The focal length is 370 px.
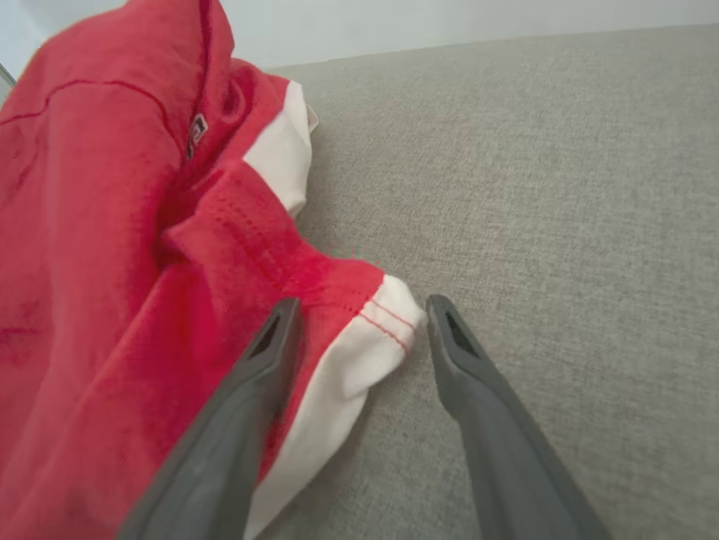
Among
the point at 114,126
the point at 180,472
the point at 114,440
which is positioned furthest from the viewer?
the point at 114,126

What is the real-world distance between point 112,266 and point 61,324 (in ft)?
0.075

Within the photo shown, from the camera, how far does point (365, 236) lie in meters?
0.152

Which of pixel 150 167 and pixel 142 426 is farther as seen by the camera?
pixel 150 167

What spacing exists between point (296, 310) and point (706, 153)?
0.168 meters

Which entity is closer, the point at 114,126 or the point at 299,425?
the point at 299,425

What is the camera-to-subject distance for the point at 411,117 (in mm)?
213

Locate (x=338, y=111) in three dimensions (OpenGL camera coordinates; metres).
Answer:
(-0.014, 0.106, -0.246)

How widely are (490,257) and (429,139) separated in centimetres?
9.1

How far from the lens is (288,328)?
94 mm

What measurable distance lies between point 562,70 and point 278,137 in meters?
0.186

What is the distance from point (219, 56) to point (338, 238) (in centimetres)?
8.1

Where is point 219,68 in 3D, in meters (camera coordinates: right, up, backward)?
(-0.051, 0.073, -0.135)

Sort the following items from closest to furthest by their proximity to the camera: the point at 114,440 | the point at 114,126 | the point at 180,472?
the point at 180,472 < the point at 114,440 < the point at 114,126

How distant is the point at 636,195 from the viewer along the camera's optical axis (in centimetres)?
12.9

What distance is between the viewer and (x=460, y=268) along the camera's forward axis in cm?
12.8

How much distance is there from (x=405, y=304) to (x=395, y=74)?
23.4 cm

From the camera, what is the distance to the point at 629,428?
84mm

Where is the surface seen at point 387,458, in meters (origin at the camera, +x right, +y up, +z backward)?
(0.008, -0.050, -0.098)

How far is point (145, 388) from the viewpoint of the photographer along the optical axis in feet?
0.319

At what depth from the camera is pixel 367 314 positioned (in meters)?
0.096

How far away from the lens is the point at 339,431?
0.098 m

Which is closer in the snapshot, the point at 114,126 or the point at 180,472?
the point at 180,472
